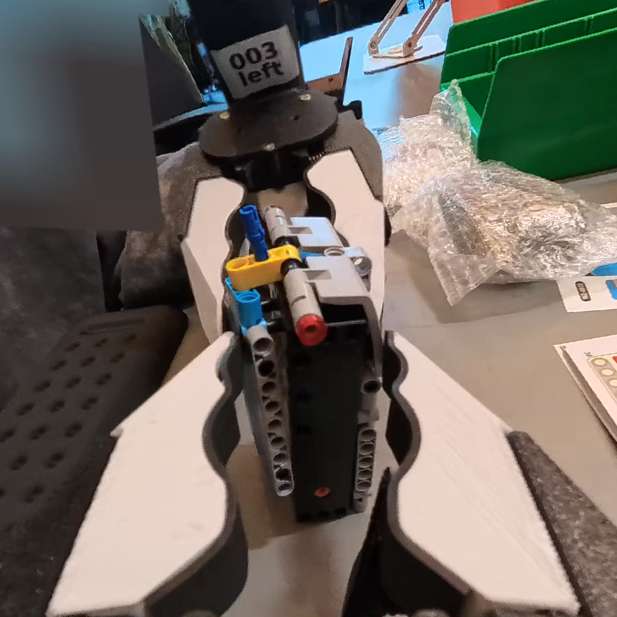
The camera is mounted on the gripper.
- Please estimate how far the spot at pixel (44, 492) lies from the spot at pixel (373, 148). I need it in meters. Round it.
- around 0.24 meters
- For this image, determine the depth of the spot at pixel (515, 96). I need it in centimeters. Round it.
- around 36 centimeters
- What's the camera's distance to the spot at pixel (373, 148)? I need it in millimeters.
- around 227 millimeters
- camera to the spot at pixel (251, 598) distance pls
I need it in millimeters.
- around 166 millimeters
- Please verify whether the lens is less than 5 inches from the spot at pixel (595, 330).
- no
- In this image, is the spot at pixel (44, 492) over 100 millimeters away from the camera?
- yes
